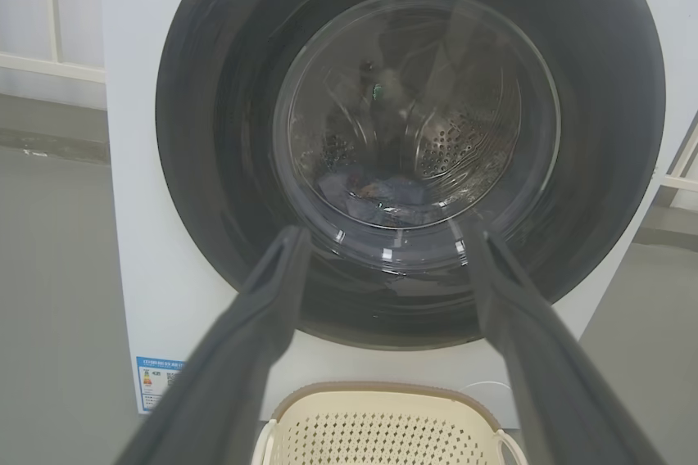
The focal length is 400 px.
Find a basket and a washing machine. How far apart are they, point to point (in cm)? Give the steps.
Basket: at (342, 422), depth ≈ 55.4 cm
Washing machine: at (414, 50), depth ≈ 39.9 cm
Difference in the image plane ≈ 47.6 cm
Depth difference = 55.4 − 39.9 = 15.5 cm
Straight-line distance = √(difference in the image plane² + depth difference²) = √(47.6² + 15.5²) = 50.1 cm
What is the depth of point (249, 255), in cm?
42.8
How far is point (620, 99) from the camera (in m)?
0.38
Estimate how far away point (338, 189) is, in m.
0.46
